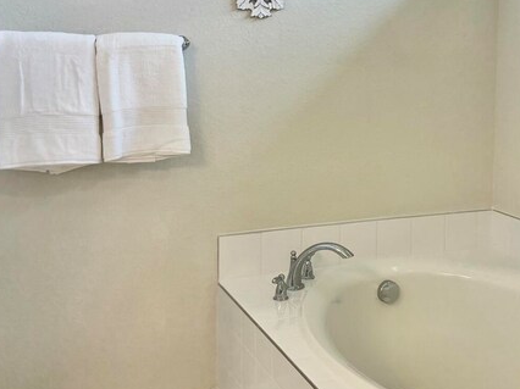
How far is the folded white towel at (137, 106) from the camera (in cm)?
226.6
